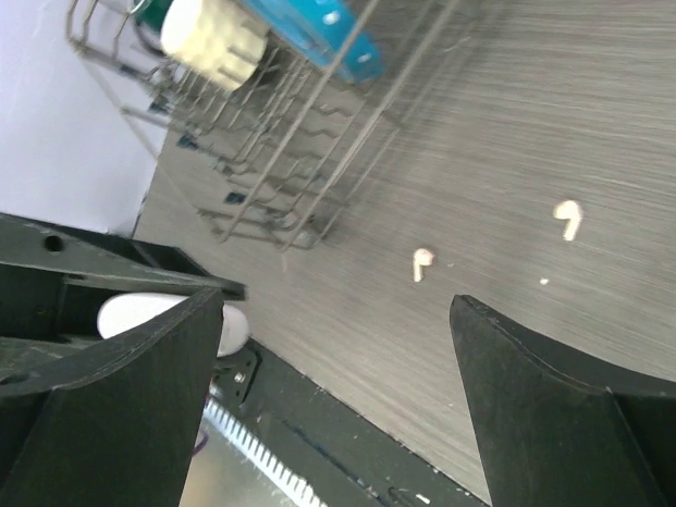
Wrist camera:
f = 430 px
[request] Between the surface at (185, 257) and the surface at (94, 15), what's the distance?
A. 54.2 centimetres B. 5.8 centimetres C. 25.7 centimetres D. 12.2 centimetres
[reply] A
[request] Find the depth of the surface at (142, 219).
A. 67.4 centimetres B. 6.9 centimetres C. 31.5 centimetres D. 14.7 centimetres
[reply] A
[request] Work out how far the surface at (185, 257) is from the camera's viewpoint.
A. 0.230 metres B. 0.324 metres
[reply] A
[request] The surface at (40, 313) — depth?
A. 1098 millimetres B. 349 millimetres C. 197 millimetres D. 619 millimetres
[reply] C
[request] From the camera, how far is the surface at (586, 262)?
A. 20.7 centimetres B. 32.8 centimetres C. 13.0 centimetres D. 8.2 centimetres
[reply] B
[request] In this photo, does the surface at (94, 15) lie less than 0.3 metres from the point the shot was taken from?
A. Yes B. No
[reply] B
